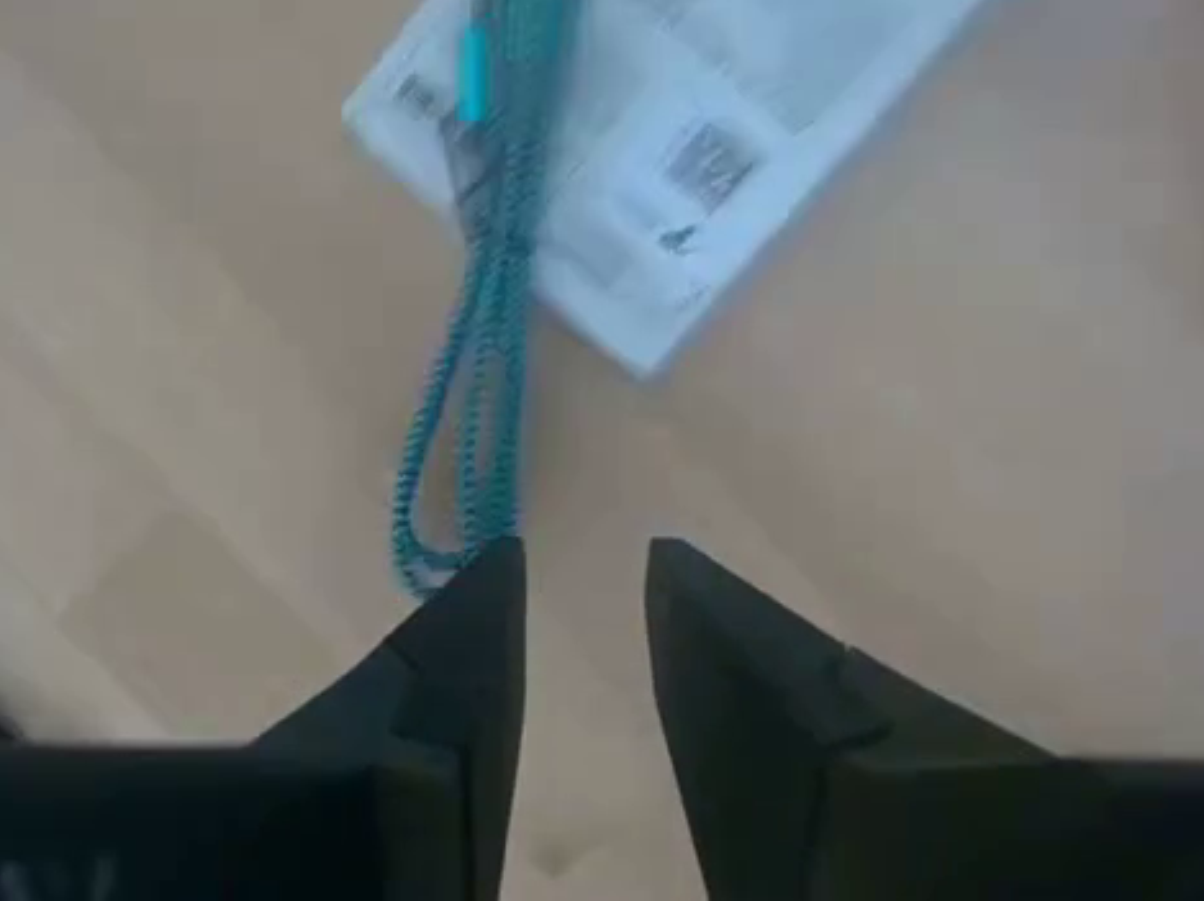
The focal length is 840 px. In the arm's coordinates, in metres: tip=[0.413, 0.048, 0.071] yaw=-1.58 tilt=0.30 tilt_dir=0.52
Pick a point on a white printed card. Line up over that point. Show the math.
White printed card: at (696, 132)
Where the gripper would land: (605, 483)
Error right in the picture: about 0.017 m
Error up in the picture: about 0.071 m
Picture right, in the arm's axes = (cos(yaw), sin(yaw)) = (cos(-1.58), sin(-1.58)) = (-0.009, -1.000)
Picture up, in the arm's axes = (-sin(yaw), cos(yaw)) = (1.000, -0.009)
Move = error right * picture right + error up * picture up = 0.017 * (-0.009, -1.000) + 0.071 * (1.000, -0.009) = (0.071, -0.018) m
Target = tip + move = (0.413, 0.048) + (0.071, -0.018) = (0.484, 0.030) m
Length of the move = sqrt(0.071^2 + (-0.018)^2) = 0.073 m
Lined up to begin with (within 0.02 m)? 0.073 >= 0.02, so no
